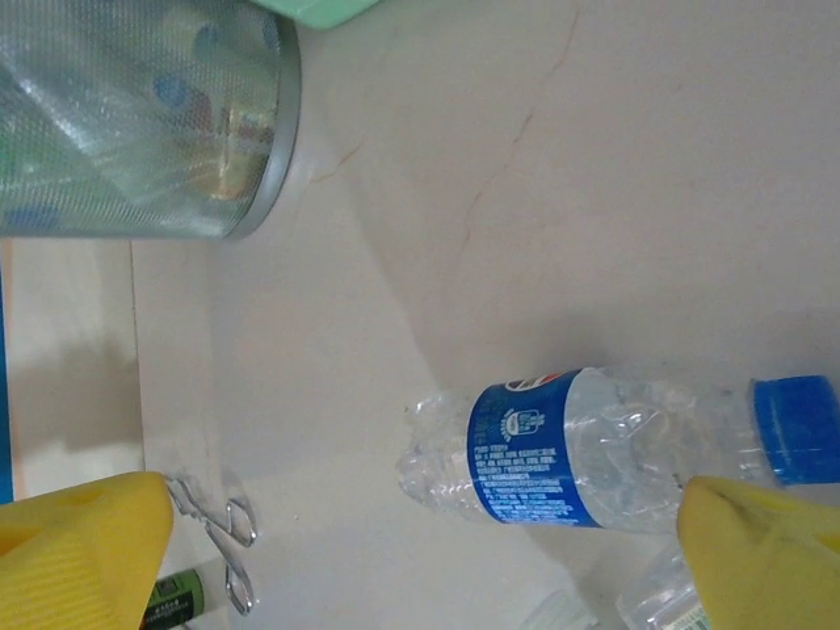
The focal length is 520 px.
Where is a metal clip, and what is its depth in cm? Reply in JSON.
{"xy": [240, 525], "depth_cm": 45.9}
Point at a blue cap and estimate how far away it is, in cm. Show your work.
Pixel: (797, 410)
Edges: (794, 378), (802, 483)
Size in the image = √((802 − 794)² + (483 − 378)²) = 105 px
Physical size ≈ 2.9 cm
Distance = focal length × physical size / size in the image = 520 × 2.9 / 105 = 14.4 cm
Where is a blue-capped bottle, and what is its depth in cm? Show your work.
Pixel: (593, 446)
Edges: (618, 368), (618, 528)
Size in the image = 528 − 368 = 160 px
Physical size ≈ 5.6 cm
Distance = focal length × physical size / size in the image = 520 × 5.6 / 160 = 18.2 cm
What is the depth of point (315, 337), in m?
0.366
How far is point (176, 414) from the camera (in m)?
0.569
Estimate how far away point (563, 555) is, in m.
0.231
